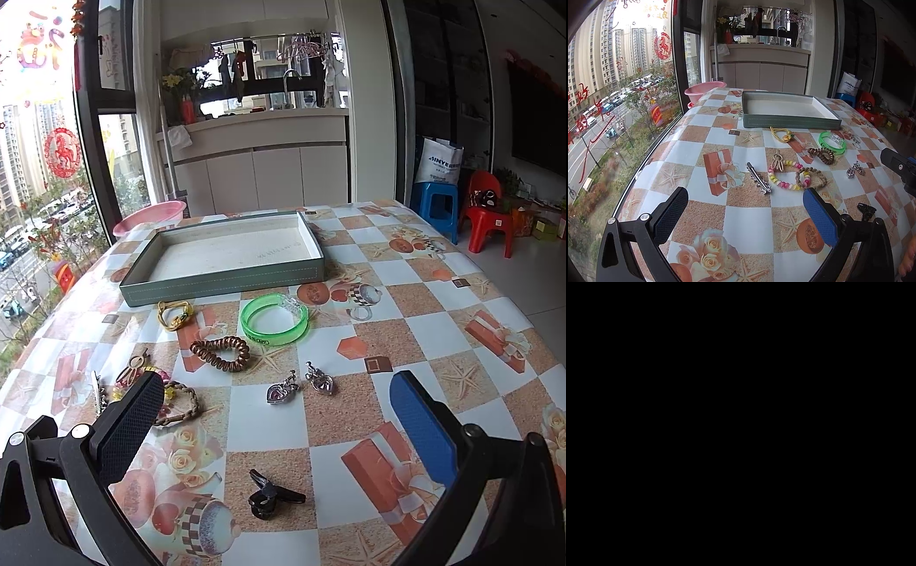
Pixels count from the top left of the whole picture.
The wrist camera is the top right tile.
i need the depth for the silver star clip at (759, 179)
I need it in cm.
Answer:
20.3 cm
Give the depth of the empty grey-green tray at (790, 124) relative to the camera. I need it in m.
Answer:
0.332 m
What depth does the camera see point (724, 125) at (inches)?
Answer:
13.5 in
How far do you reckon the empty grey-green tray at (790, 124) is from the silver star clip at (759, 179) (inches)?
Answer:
7.5 in
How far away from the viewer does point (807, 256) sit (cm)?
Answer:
10.6 cm
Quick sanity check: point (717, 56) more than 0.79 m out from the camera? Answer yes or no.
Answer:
Yes
